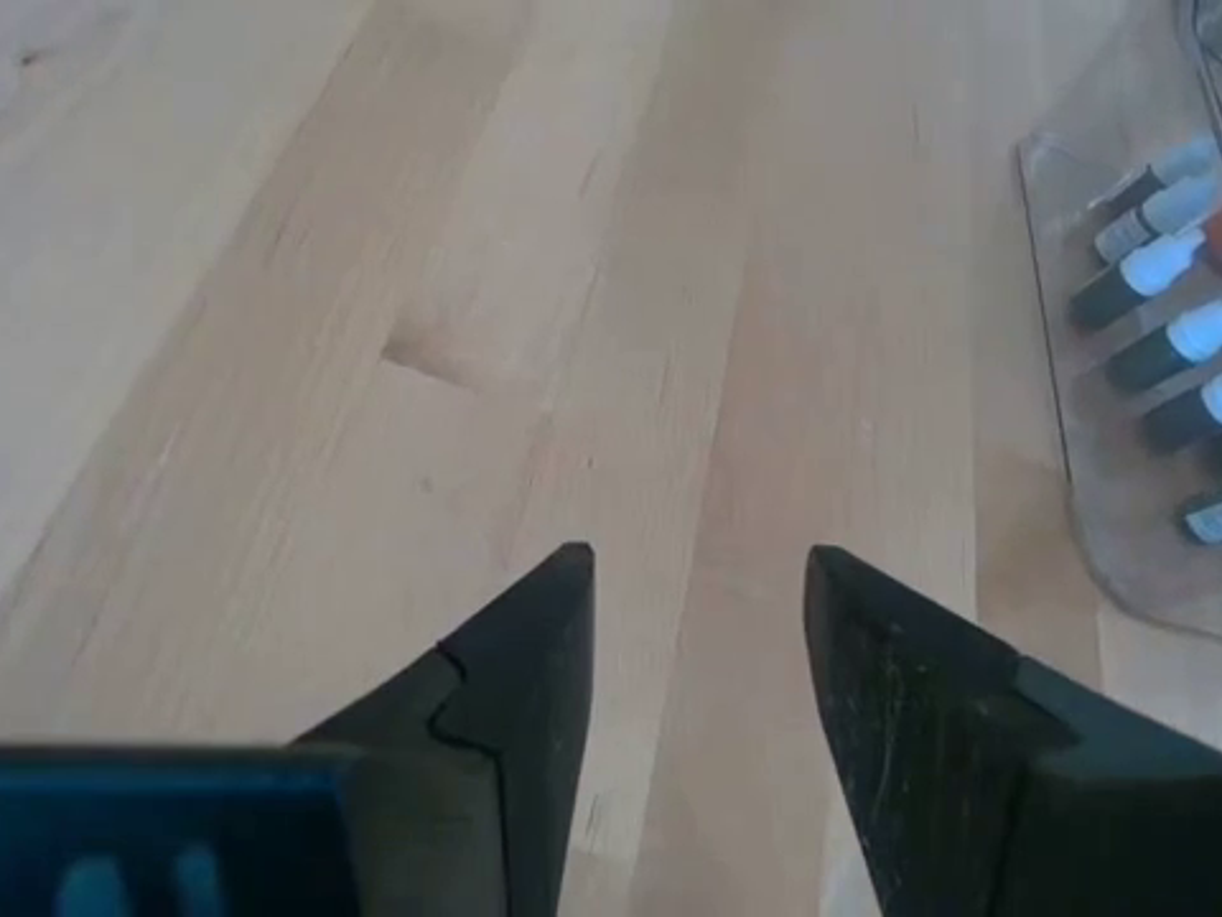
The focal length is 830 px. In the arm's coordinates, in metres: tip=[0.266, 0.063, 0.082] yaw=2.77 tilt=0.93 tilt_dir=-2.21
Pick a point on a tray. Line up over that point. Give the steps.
Tray: pixel (1101, 439)
Going straight down, the gripper lands at: (524, 738)
Offset right in the picture ~ 0.206 m
Offset up in the picture ~ 0.118 m
Picture right, in the arm's axes = (cos(yaw), sin(yaw)) = (cos(2.77), sin(2.77)) = (-0.932, 0.363)
Picture up, in the arm's axes = (-sin(yaw), cos(yaw)) = (-0.363, -0.932)
Move = offset right * picture right + offset up * picture up = 0.206 * (-0.932, 0.363) + 0.118 * (-0.363, -0.932) = (-0.235, -0.035) m
Target = tip + move = (0.266, 0.063) + (-0.235, -0.035) = (0.031, 0.028) m
Distance to move = sqrt((-0.235)**2 + (-0.035)**2) = 0.238 m
Lined up already (within 0.02 m)? 0.238 >= 0.02, so no
